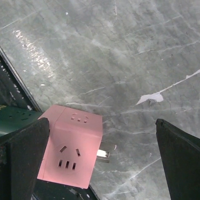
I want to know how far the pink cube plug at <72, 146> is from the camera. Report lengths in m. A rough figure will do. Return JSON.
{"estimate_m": 0.16}
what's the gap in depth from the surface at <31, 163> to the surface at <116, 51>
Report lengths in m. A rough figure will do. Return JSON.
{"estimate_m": 0.08}
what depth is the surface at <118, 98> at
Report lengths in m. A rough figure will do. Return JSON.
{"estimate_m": 0.21}
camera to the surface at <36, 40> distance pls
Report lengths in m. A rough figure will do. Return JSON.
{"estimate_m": 0.20}
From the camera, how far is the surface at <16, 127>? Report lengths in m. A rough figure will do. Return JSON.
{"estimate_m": 0.17}
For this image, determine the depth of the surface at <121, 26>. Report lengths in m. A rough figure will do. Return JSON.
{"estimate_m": 0.19}
